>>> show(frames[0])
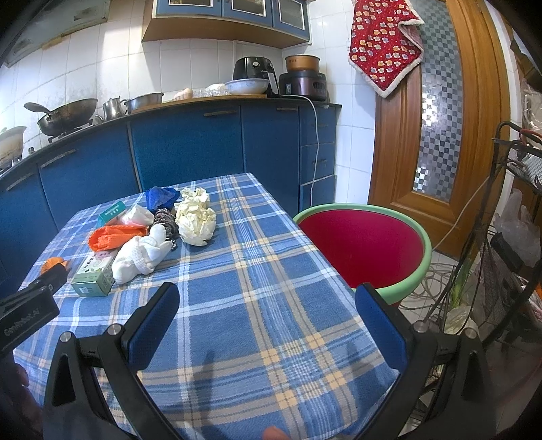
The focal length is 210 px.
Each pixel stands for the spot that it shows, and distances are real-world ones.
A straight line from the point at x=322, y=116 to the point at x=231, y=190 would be 1.007m long.
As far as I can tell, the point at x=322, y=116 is 1.146m from the camera.
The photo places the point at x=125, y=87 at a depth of 0.766m.
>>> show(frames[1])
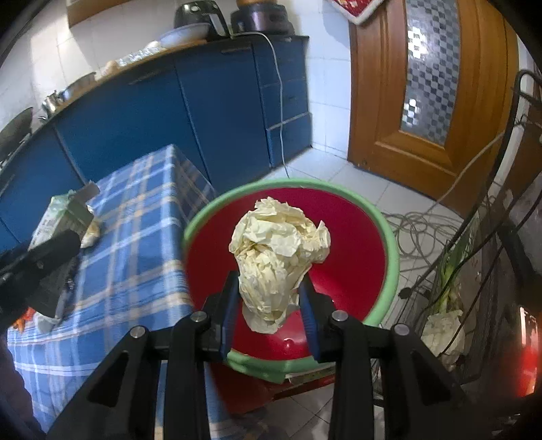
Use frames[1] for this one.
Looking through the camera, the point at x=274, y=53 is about 0.762m away.
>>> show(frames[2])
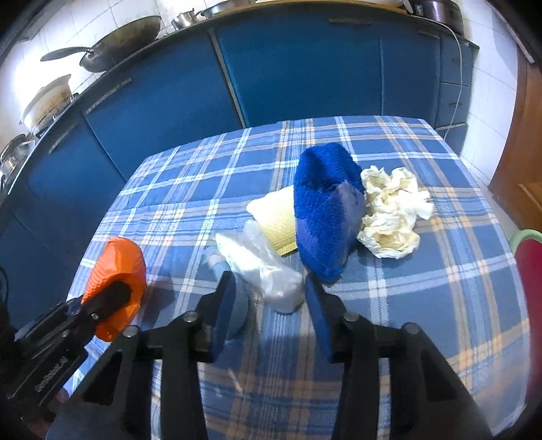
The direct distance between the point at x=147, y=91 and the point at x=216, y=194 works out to 0.382m.
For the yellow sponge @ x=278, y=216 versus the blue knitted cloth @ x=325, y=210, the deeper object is the yellow sponge.
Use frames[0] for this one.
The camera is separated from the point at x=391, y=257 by 0.381m.
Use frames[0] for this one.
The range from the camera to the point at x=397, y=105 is 0.858m.
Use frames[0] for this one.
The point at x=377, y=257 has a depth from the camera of 0.416m.
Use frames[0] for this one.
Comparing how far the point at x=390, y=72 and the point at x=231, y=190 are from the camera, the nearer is the point at x=231, y=190.
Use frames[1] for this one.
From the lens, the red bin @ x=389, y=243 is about 0.182m away.
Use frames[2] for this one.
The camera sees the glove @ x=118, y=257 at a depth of 0.119m.
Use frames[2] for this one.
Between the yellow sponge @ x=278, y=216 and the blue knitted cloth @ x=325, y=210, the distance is 0.051m.
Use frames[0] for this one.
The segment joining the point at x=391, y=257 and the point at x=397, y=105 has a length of 0.988m.
